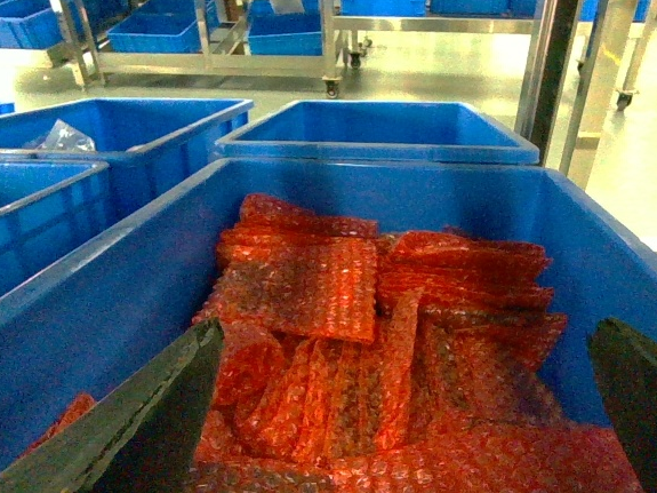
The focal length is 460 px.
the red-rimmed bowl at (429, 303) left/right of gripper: Not in the image.
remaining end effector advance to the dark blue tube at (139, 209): Not in this picture.
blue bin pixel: (627, 254)
